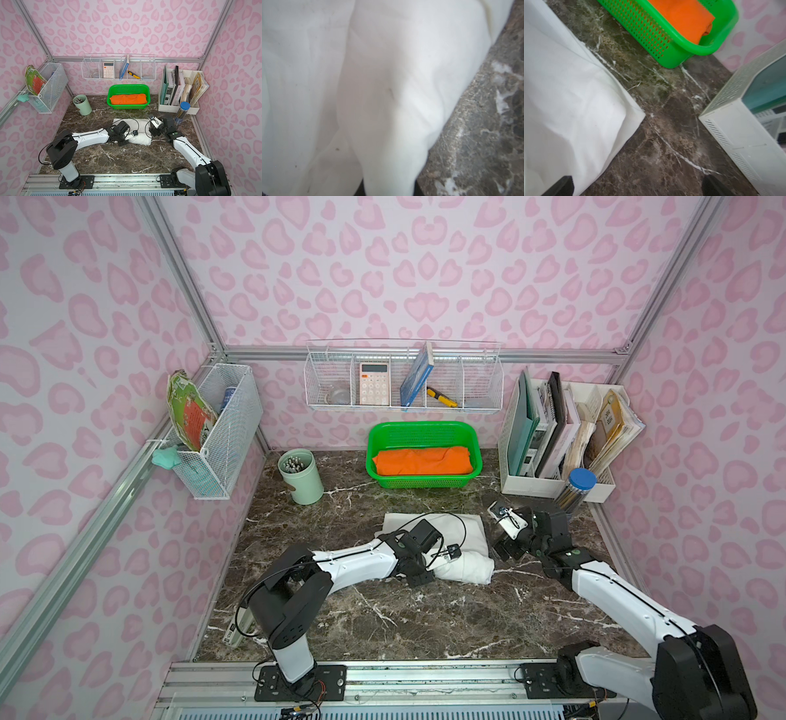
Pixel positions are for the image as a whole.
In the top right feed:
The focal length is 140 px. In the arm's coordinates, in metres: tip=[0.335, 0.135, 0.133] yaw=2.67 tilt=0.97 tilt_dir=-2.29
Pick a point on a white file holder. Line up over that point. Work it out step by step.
White file holder: at (737, 132)
Spot straight below the gripper: (609, 180)
Gap right in the image ≈ 0.215 m
Gap up in the image ≈ 0.075 m
Image right, in the arm's axes = (cos(yaw), sin(yaw)) = (cos(2.67), sin(2.67)) = (-0.891, 0.454)
Image up, in the arm's axes = (-sin(yaw), cos(yaw)) = (-0.454, -0.891)
Move = gap right × image right + gap up × image up = 0.215 × (-0.891, 0.454) + 0.075 × (-0.454, -0.891) = (-0.226, 0.031) m
Goal = tip + move = (0.335, 0.135) + (-0.226, 0.031) = (0.109, 0.166) m
Distance to move = √((-0.226)² + 0.031²) = 0.228 m
Lined up before the move (within 0.02 m)? 0.228 ≥ 0.02, so no
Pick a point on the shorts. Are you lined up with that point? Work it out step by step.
Shorts: at (528, 90)
Spot straight below the gripper: (609, 180)
Gap right in the image ≈ -0.131 m
Gap up in the image ≈ 0.108 m
Image right, in the arm's axes = (cos(yaw), sin(yaw)) = (cos(2.67), sin(2.67)) = (-0.891, 0.454)
Image up, in the arm's axes = (-sin(yaw), cos(yaw)) = (-0.454, -0.891)
Move = gap right × image right + gap up × image up = -0.131 × (-0.891, 0.454) + 0.108 × (-0.454, -0.891) = (0.068, -0.156) m
Goal = tip + move = (0.335, 0.135) + (0.068, -0.156) = (0.403, -0.021) m
Distance to move = √(0.068² + (-0.156)²) = 0.170 m
Lined up (within 0.02 m)? 0.170 ≥ 0.02, so no
